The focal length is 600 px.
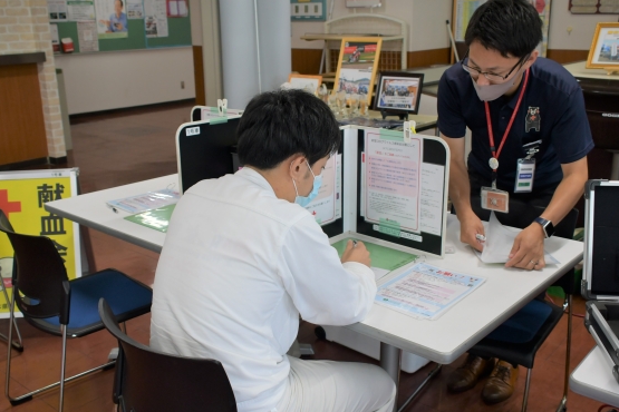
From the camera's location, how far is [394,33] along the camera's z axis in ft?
22.6

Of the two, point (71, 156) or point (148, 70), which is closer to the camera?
point (71, 156)

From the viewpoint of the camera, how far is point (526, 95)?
1996 mm

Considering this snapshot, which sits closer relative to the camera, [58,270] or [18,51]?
[58,270]

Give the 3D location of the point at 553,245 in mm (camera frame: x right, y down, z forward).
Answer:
(805, 131, 2019)

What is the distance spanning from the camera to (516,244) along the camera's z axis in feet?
5.90

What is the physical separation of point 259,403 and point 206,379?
0.20 metres

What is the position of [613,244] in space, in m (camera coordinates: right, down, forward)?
(0.75, 0.10, 1.51)

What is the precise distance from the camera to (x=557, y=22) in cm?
650

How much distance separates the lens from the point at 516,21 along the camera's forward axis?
5.73 feet

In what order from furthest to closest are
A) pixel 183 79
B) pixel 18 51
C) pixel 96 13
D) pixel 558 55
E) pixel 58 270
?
1. pixel 183 79
2. pixel 96 13
3. pixel 558 55
4. pixel 18 51
5. pixel 58 270

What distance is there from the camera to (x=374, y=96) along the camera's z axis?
13.7 ft

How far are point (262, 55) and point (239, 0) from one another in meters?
0.33

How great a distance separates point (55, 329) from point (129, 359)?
2.90ft

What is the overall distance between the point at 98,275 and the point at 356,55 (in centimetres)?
255

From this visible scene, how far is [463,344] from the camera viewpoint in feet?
4.63

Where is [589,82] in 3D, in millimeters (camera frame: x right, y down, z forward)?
(1635, -720, 3593)

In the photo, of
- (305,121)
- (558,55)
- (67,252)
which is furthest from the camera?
(558,55)

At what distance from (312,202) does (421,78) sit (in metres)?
2.16

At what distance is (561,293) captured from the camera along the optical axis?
10.1ft

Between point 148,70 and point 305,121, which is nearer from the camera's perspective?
point 305,121

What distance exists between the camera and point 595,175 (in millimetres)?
3915

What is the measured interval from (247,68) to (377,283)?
6.76 ft
